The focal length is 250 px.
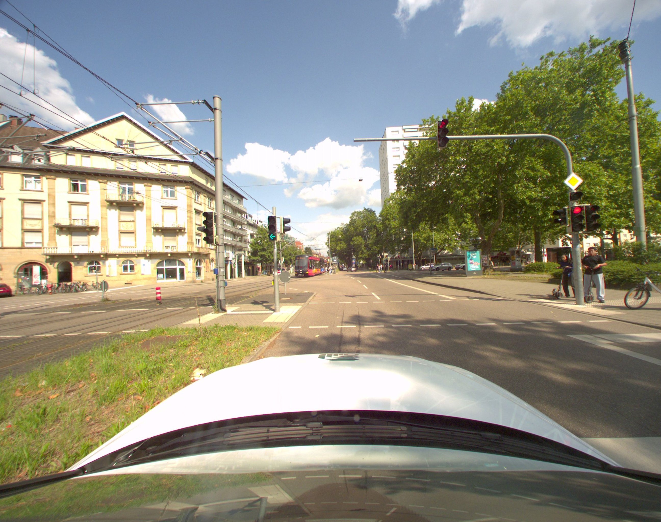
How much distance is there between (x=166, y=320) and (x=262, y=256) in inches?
2502

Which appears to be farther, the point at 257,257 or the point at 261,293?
the point at 257,257

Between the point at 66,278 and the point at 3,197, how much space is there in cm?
1130

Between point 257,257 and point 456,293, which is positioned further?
point 257,257

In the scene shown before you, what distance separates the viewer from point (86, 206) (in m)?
33.1

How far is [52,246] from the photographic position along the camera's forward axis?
31502mm

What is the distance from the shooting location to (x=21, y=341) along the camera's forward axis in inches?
232

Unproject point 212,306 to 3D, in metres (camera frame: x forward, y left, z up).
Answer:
(10.20, 5.07, -1.91)

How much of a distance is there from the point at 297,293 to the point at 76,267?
3703 cm

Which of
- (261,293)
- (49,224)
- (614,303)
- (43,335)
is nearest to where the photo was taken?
(43,335)

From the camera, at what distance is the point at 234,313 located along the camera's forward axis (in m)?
8.28

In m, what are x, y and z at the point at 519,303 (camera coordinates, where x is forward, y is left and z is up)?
(8.68, -6.47, -1.54)

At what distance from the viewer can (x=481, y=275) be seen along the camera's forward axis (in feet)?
72.0

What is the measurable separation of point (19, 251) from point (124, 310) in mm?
36258

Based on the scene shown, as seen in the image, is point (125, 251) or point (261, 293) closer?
point (261, 293)

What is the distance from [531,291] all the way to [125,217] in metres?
45.6

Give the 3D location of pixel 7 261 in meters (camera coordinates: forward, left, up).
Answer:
(29.93, 39.67, -0.27)

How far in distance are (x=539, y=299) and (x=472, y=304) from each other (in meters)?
2.76

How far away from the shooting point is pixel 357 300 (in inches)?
420

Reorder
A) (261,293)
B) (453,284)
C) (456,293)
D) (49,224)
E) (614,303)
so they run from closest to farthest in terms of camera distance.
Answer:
1. (614,303)
2. (456,293)
3. (261,293)
4. (453,284)
5. (49,224)

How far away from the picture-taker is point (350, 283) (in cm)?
2196

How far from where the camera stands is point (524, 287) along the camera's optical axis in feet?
41.2

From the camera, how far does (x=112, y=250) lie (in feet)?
111
